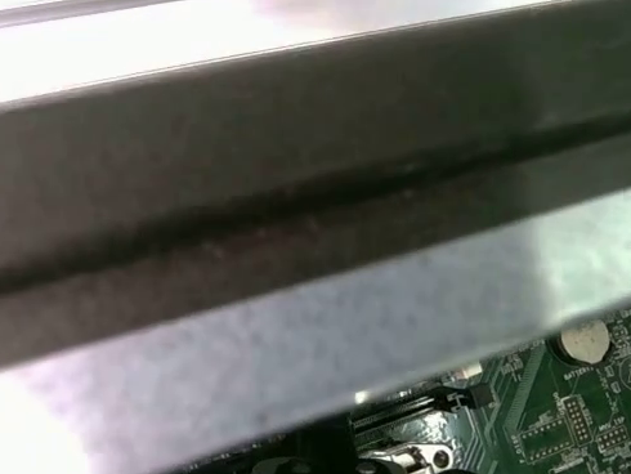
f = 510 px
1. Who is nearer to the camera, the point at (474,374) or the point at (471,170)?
the point at (471,170)
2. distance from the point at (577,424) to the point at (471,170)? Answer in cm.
~19.7 centimeters
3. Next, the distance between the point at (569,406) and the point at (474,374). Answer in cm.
~4.9 centimeters
